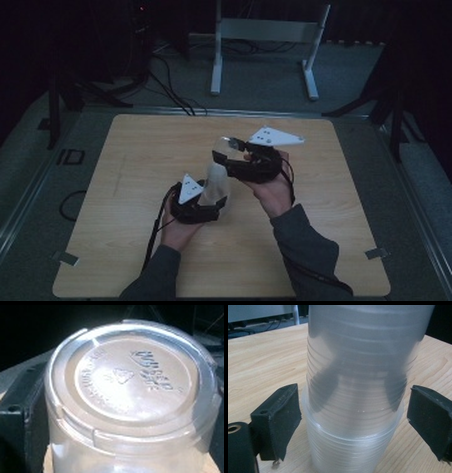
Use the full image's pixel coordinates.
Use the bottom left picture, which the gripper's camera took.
distance from the spot at (105, 344) to the top cup at (130, 433) is roughly 35 millimeters
The distance from the spot at (178, 308) to the spot at (129, 430) is 1570 millimeters.
Looking through the camera, the top cup at (130, 433) is about 76 millimeters away.
By my estimate, the spot at (134, 305) is 1573 millimeters from the camera.
How much farther the spot at (178, 308) is than the spot at (91, 441) from the camera: 1466 millimeters.
From the viewpoint of this photo, the spot at (109, 382) is 87 millimeters away.
The depth at the spot at (105, 344) is 98 millimeters.
From where the picture was taken, the spot at (129, 430) is about 77 millimeters away.
